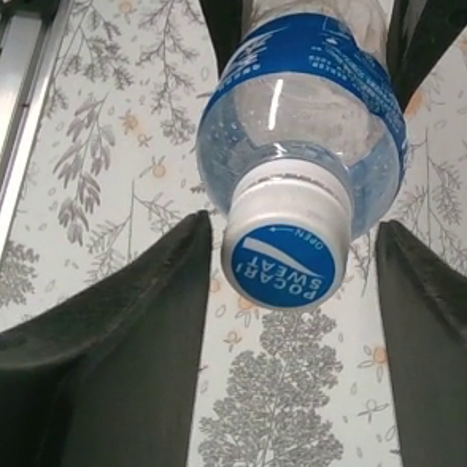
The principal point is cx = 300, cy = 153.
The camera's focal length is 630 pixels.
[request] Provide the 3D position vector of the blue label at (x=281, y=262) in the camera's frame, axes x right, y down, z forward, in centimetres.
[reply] (-0.4, 2.5, 14.3)
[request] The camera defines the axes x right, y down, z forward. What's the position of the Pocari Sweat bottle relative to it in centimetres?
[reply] (0.1, -0.6, 16.7)
